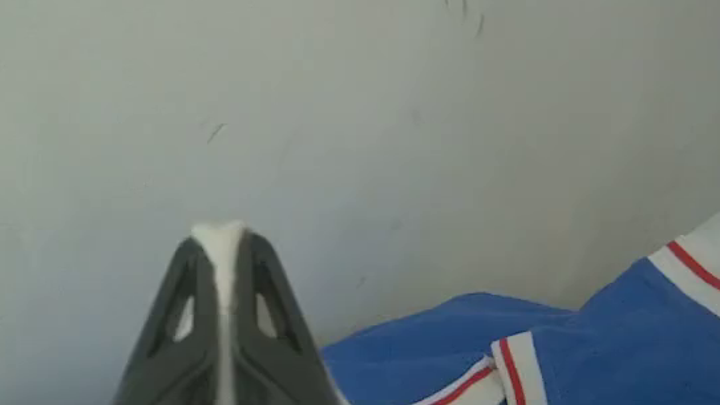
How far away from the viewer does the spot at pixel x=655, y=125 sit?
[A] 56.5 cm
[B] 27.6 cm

[A]

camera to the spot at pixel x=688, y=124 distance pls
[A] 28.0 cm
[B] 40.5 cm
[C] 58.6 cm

[C]

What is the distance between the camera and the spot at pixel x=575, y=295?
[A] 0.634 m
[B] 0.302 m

[A]

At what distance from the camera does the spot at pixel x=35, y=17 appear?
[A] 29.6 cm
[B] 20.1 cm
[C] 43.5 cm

[A]

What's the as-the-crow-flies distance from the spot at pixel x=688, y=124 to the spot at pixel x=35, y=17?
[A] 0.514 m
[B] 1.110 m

[A]

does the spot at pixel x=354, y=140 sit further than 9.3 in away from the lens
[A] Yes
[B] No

[A]

